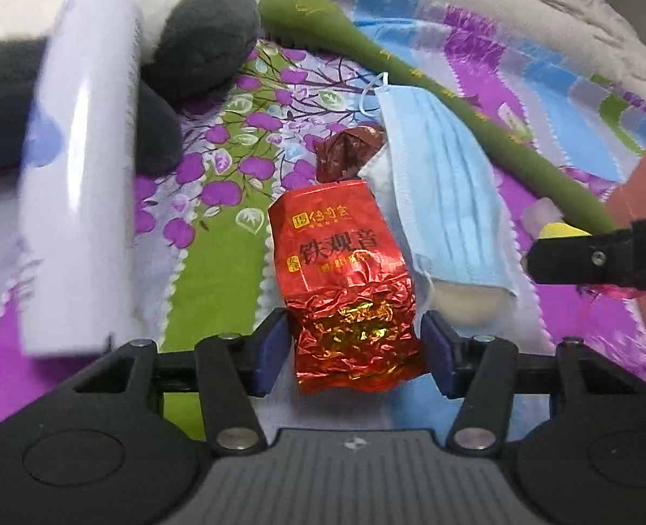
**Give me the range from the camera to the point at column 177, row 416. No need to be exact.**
15 cm

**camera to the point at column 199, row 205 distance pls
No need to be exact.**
23 cm

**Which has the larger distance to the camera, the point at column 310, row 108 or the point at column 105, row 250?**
the point at column 310, row 108

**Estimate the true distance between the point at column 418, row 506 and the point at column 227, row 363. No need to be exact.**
6 cm

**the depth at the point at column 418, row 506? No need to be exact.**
5 cm

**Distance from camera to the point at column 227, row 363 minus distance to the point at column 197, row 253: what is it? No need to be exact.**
-13 cm

